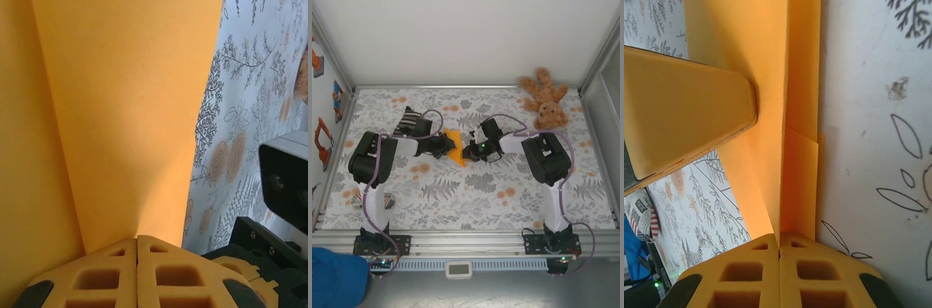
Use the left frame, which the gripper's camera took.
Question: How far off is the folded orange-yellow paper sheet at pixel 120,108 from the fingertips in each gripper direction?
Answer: Left by 0.005 metres, then up by 0.051 metres, then back by 0.000 metres

